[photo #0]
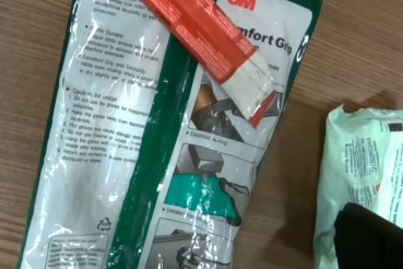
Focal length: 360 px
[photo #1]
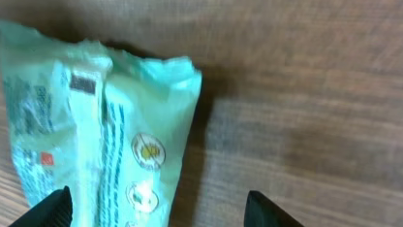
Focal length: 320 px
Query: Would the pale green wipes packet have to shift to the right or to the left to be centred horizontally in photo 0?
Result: left
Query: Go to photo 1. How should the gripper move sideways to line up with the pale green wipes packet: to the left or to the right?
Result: left
